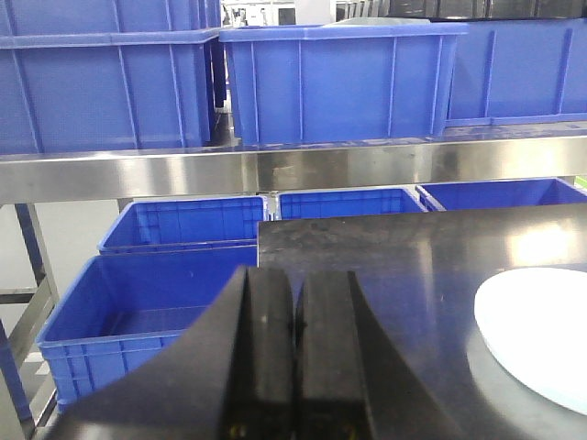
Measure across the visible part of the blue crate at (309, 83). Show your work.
Physical size: about 32.0 cm
Endpoints: (230, 86), (450, 78)
Size in pixels = sqrt((450 - 230)^2 + (86 - 78)^2) = 220 px
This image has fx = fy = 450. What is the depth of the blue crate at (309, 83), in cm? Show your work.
Depth = focal length * physical size / size in pixels = 450 * 32.0 / 220 = 65.5 cm
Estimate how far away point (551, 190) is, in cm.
144.6
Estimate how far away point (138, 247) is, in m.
1.114
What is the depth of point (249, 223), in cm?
144.1
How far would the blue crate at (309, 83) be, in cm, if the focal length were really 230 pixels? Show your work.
Depth = focal length * physical size / size in pixels = 230 * 32.0 / 220 = 33.5 cm
